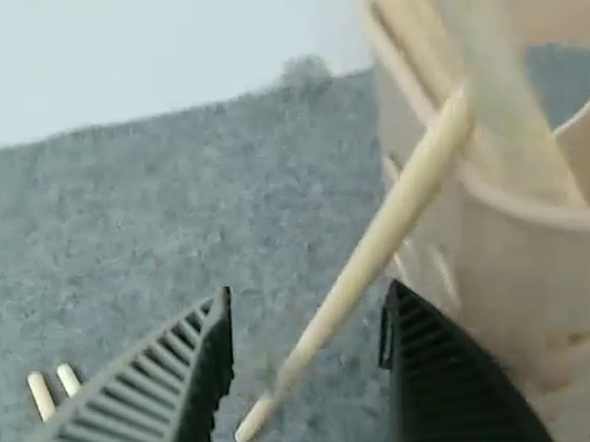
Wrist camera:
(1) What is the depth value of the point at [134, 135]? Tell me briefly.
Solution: Estimated at 14.2 in.
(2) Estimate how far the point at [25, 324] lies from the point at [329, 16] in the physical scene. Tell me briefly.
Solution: approx 9.4 in
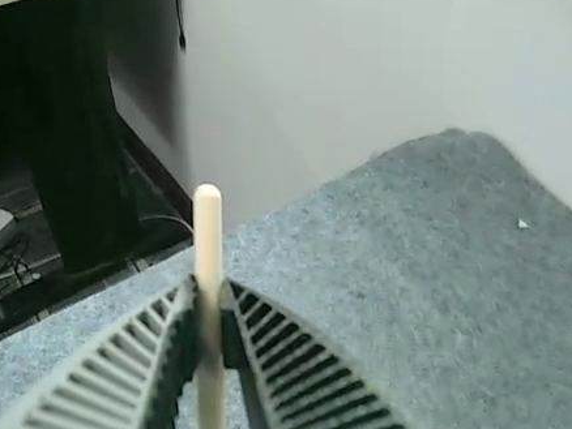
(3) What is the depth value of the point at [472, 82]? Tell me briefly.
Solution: Estimated at 23.2 in.
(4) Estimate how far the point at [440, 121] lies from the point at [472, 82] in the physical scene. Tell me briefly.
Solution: approx 2.5 in
